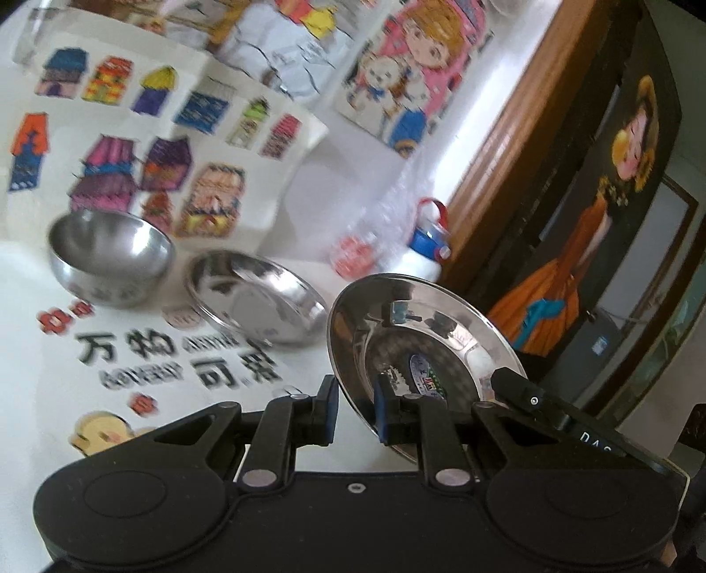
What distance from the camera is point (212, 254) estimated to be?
0.338m

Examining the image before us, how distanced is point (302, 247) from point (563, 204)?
75.9 centimetres

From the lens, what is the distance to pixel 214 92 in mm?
275

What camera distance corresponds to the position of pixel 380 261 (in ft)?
1.818

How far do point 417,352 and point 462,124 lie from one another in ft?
1.979

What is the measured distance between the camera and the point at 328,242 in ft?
1.860

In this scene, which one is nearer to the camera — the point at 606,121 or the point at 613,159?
the point at 606,121

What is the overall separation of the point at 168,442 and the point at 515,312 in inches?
41.91

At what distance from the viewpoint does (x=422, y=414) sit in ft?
0.293

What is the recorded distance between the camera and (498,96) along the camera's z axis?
1.822 ft

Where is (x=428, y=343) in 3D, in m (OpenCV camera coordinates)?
(0.051, 0.027, 0.229)

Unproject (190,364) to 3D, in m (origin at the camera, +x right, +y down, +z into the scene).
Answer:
(-0.132, 0.048, 0.239)

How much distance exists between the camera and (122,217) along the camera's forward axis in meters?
0.263

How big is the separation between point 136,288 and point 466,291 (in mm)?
774

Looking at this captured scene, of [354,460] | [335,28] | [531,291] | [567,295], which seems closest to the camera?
[354,460]

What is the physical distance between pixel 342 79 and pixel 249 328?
1.120 ft

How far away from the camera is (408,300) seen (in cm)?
24.0

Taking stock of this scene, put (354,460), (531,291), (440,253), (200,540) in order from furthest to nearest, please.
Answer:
(531,291) → (440,253) → (354,460) → (200,540)

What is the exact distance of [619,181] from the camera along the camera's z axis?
0.832 m

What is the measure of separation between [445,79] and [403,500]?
2.098 feet

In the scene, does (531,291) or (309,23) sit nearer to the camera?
(309,23)

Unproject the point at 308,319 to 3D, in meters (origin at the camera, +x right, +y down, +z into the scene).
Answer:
(-0.050, 0.016, 0.355)

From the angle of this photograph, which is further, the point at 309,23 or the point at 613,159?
the point at 613,159
